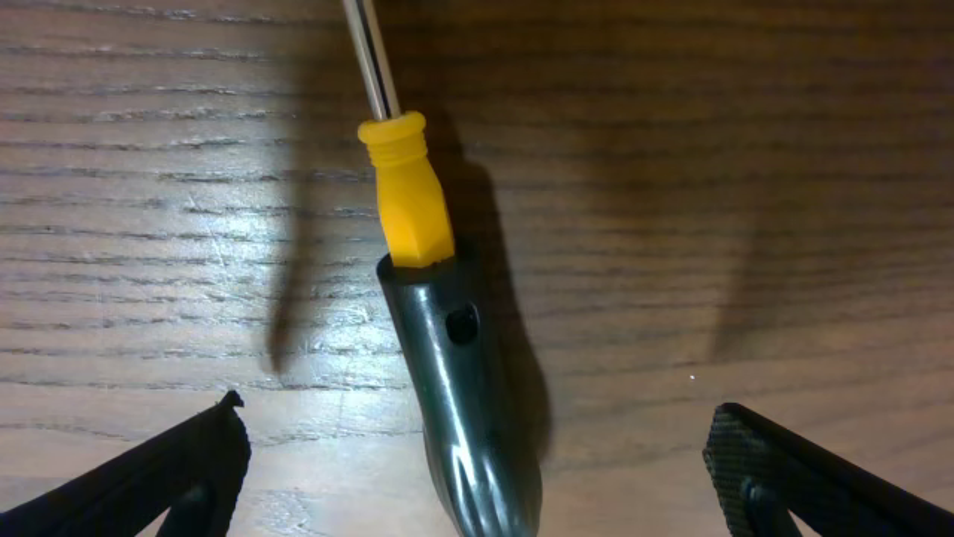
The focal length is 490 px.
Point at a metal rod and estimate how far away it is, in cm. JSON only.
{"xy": [376, 72], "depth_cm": 7.4}
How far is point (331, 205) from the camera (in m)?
0.090
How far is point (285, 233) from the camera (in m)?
0.092
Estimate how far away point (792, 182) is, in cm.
9.0
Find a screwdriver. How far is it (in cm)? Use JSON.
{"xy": [482, 457], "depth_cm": 9.5}
